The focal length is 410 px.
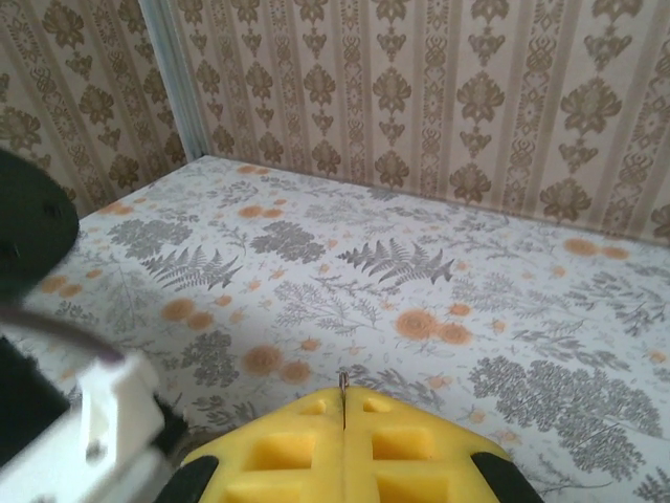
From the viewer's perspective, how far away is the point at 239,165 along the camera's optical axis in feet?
2.837

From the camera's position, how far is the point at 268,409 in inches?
15.15

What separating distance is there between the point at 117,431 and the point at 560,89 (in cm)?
60.5

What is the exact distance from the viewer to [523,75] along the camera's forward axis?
21.53 inches

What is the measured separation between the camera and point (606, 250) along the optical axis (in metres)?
0.535

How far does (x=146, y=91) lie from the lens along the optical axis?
33.30 inches

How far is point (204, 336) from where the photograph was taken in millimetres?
467

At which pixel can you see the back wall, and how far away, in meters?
(471, 83), 0.587 meters

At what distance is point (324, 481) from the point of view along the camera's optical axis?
0.187ft

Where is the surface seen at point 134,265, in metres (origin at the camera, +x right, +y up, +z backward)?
(-0.298, -0.021, -0.595)

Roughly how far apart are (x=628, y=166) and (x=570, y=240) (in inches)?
4.75

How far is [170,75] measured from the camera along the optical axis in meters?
0.867

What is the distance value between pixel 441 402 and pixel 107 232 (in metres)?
0.595

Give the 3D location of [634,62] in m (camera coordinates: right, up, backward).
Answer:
(0.351, 0.223, -0.477)

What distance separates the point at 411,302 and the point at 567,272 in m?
0.203

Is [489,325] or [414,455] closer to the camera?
[414,455]

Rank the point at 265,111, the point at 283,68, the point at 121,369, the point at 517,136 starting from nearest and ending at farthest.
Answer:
the point at 121,369, the point at 517,136, the point at 283,68, the point at 265,111
